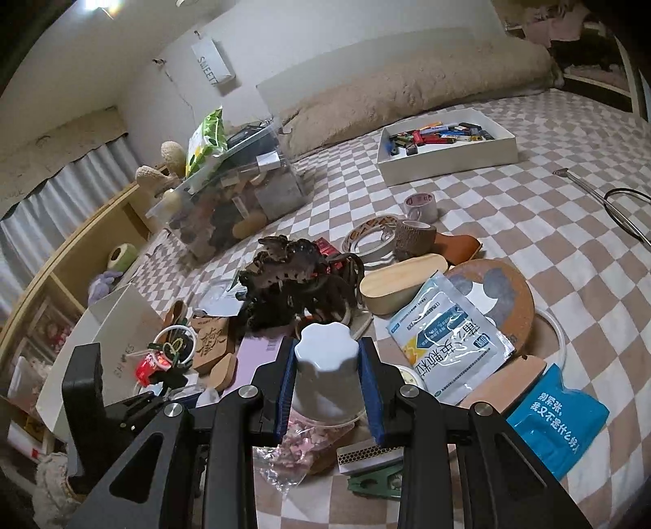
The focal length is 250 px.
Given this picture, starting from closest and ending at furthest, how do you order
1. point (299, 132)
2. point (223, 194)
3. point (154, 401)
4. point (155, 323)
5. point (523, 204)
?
1. point (154, 401)
2. point (523, 204)
3. point (155, 323)
4. point (223, 194)
5. point (299, 132)

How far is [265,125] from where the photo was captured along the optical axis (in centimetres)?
46.9

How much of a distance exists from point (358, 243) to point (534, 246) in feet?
0.732

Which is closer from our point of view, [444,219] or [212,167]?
[444,219]

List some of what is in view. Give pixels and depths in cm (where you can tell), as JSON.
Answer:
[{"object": "clear bin", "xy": [228, 204]}, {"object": "white pouch", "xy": [448, 346], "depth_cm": 16.1}, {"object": "blue packet", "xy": [558, 415]}, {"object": "scalloped lid", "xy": [328, 366], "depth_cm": 10.1}, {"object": "white box", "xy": [122, 326], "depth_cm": 30.8}]

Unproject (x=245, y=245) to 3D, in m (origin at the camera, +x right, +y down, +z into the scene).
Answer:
(-0.184, -0.078, 0.534)

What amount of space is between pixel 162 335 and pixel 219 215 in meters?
0.302

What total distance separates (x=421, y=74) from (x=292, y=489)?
1.089 m

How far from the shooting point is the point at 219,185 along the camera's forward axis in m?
0.480

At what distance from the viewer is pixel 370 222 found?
33.7 cm

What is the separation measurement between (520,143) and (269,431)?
609mm

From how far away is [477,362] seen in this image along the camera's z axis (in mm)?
142

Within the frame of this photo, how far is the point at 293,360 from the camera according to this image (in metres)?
0.103

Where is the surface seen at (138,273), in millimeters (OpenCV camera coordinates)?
(-726, -27, 761)

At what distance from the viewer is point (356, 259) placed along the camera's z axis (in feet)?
0.862

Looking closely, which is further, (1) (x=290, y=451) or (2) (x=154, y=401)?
(2) (x=154, y=401)

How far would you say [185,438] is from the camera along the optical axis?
2.18 inches

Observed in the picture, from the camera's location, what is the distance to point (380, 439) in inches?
2.53
